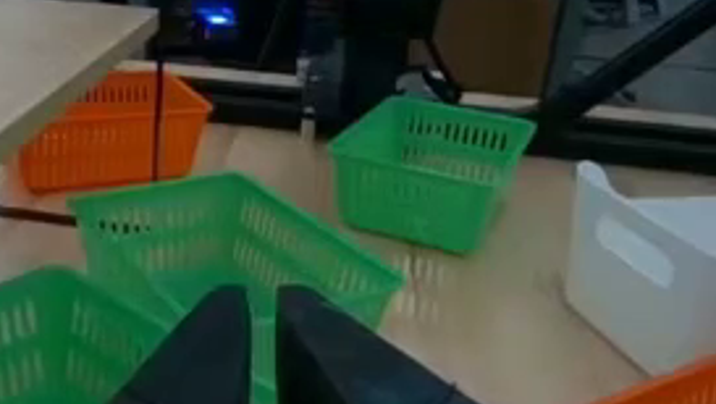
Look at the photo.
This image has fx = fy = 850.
Question: Range to pixel [184, 287]?
(1) 204.0 centimetres (2) 413.7 centimetres (3) 100.5 centimetres (4) 49.6 centimetres
Answer: (4) 49.6 centimetres

Question: Range to pixel [444, 371]?
(1) 97.5 centimetres (2) 66.7 centimetres (3) 45.6 centimetres (4) 142.7 centimetres
Answer: (3) 45.6 centimetres

Question: Range to pixel [533, 9]?
(1) 256.7 centimetres (2) 446.7 centimetres
Answer: (1) 256.7 centimetres

